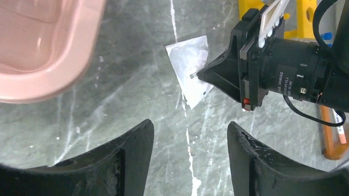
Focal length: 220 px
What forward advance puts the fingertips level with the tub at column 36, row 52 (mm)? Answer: 86
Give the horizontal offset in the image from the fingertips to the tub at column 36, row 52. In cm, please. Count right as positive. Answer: -15.4
